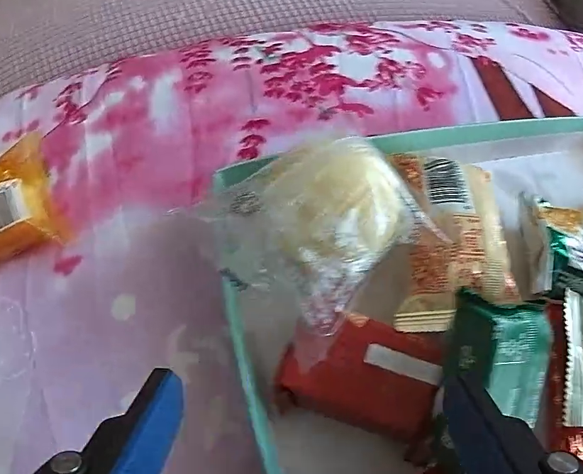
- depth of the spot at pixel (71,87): 0.28 m
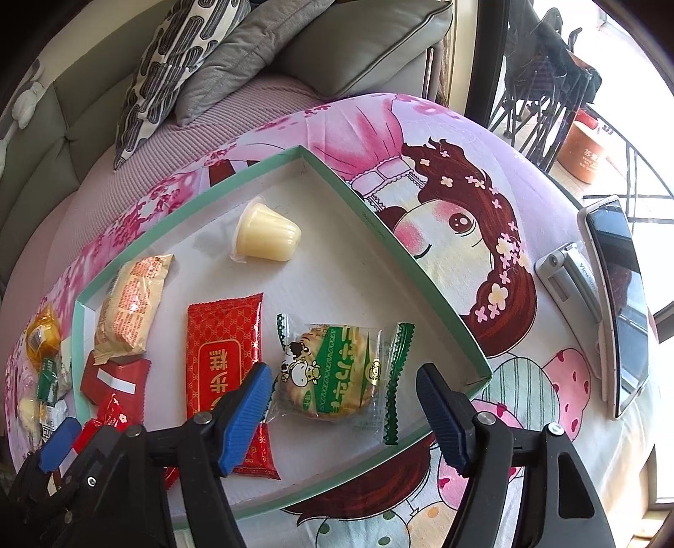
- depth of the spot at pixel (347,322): 0.16 m
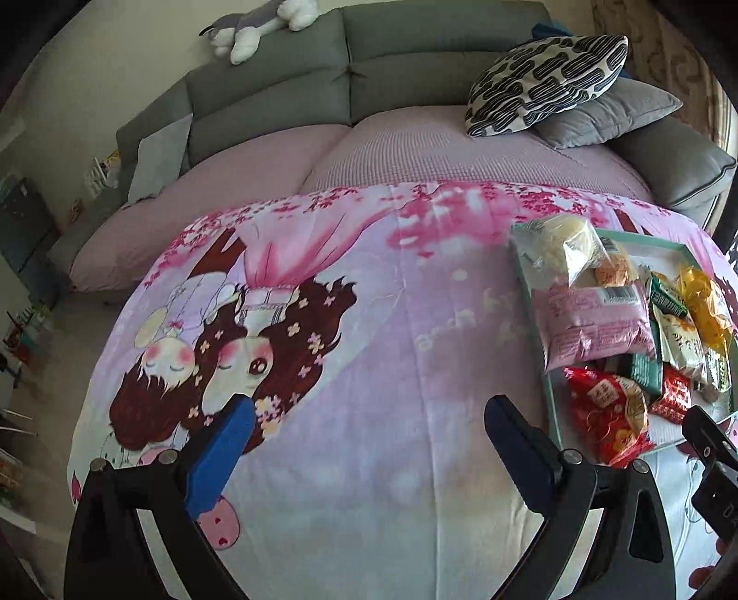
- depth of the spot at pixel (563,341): 0.15 m
